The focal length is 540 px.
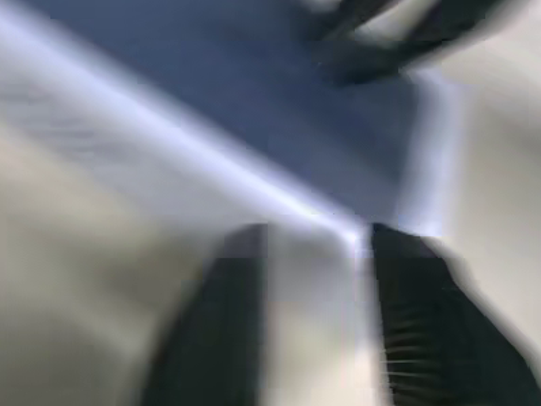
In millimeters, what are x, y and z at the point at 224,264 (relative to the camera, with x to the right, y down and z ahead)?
(-7, 9, 83)

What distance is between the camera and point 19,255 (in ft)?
0.350

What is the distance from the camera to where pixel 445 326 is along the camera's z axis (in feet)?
0.227

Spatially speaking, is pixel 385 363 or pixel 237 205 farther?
pixel 237 205

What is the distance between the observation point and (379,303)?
0.085 m

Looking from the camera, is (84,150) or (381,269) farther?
(84,150)

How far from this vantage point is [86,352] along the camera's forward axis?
103 mm

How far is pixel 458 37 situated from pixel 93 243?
0.107m

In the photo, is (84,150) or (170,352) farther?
(84,150)

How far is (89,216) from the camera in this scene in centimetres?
11.6

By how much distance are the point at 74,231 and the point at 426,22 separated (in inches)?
4.06

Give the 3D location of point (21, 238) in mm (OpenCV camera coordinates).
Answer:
(-51, 7, 109)

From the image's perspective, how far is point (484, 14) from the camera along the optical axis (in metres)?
0.142

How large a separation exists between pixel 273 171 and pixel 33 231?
2.03 inches

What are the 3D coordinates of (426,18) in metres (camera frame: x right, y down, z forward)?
(0.041, -0.049, 0.142)

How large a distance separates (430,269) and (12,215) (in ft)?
0.272

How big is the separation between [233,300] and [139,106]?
0.053m

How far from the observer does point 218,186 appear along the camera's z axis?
0.364ft

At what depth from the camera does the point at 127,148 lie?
0.367 ft

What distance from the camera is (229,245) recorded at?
0.297 ft

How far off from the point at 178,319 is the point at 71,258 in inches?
1.90
